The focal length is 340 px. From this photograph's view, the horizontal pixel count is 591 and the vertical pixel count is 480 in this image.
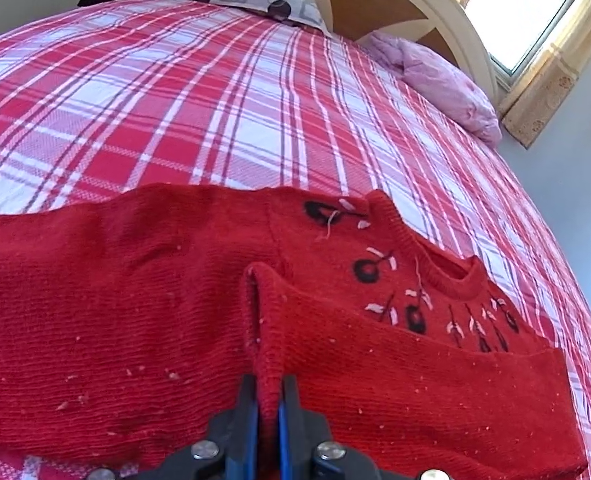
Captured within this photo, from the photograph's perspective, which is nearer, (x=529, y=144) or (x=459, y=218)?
(x=459, y=218)

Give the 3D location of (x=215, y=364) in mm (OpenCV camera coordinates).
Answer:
(-36, 55, 138)

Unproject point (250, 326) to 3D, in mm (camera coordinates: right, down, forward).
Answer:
(-21, 39, 149)

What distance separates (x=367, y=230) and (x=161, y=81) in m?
0.269

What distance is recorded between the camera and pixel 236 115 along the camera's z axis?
315 mm

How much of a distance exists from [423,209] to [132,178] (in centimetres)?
30.1

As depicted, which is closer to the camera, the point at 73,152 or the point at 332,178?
the point at 73,152

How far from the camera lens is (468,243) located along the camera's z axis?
14.90 inches

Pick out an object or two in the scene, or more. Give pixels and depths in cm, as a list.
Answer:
- plaid bed [168,107]: 28.5 cm
- small red knit sweater [69,322]: 12.0 cm

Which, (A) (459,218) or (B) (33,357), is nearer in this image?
(B) (33,357)

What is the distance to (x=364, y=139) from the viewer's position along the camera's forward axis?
429mm

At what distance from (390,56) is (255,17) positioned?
1.675 ft

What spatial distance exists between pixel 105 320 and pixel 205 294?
51 mm

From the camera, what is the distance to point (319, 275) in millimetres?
204

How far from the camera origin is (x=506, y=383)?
225 mm

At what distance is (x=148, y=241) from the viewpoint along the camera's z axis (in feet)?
0.556

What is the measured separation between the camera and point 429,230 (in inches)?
13.38

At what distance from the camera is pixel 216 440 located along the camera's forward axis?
0.072 meters
